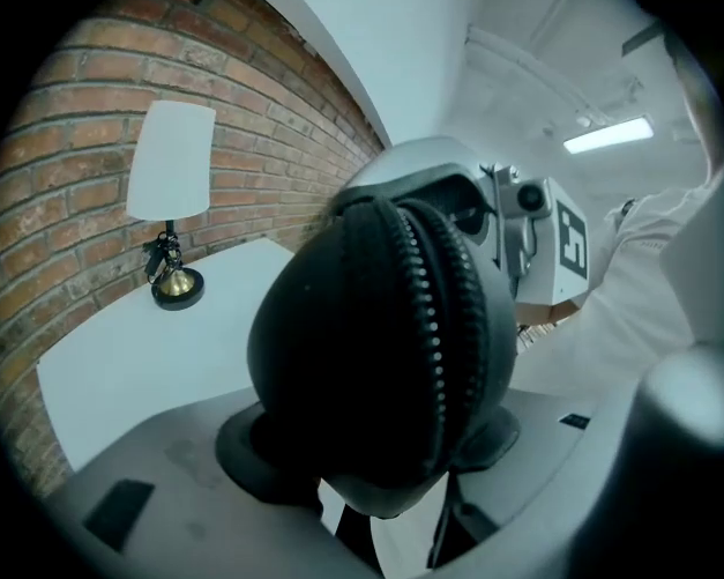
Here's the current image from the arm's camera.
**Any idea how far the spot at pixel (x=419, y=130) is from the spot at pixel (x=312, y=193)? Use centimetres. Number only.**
124.6

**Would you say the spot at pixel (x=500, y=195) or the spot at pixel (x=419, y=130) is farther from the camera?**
spot at pixel (x=419, y=130)

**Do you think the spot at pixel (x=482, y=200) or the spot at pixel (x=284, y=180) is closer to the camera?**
spot at pixel (x=482, y=200)

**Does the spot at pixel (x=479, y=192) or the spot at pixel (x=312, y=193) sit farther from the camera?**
spot at pixel (x=312, y=193)

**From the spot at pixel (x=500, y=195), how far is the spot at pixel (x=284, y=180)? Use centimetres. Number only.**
74.5

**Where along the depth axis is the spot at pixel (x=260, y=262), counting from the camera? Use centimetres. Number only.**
52.2

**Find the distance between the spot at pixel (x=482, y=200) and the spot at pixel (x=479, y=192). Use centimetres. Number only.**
0.5

